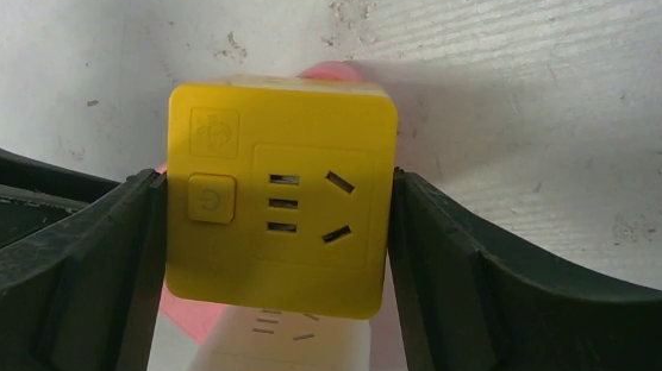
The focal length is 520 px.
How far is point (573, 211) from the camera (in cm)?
17.5
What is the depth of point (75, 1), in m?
0.33
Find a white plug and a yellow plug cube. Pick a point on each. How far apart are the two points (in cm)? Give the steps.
White plug: at (276, 357), depth: about 16.0 cm
Yellow plug cube: at (280, 143), depth: about 13.0 cm
Offset across the image: about 6.8 cm
Depth offset = 16.0 - 13.0 = 3.0 cm
Distance = sqrt(offset across the image^2 + depth offset^2) = sqrt(6.8^2 + 3.0^2) = 7.4 cm
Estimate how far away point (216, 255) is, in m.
0.13
